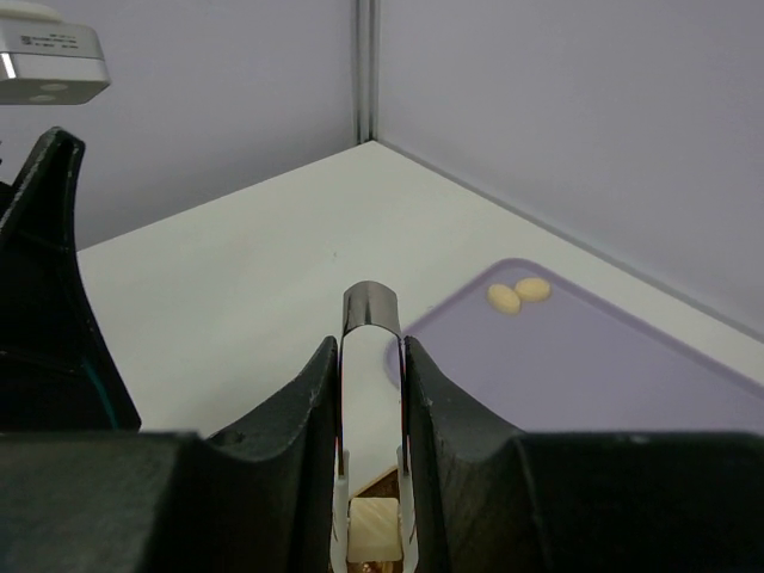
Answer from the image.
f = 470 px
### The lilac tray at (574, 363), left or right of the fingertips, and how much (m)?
right by 0.177 m

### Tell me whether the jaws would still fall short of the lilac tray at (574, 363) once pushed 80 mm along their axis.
yes

